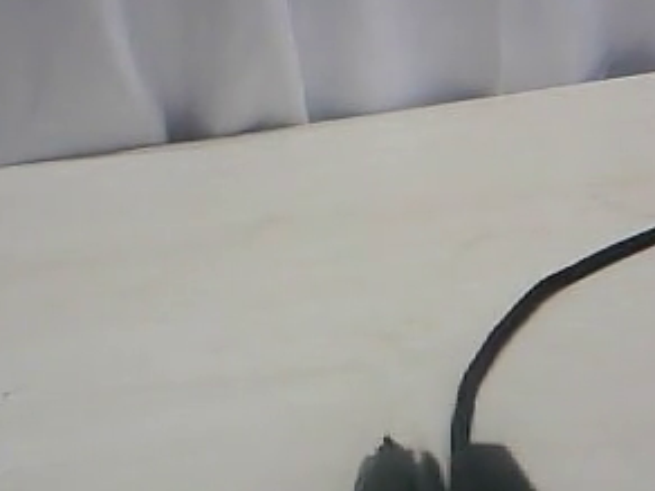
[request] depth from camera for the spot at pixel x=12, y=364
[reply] 19.5 inches
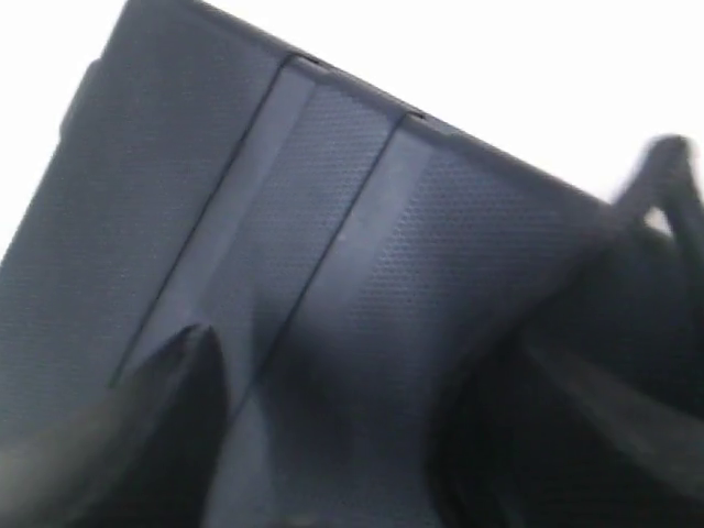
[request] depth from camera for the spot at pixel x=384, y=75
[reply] 5.9 inches
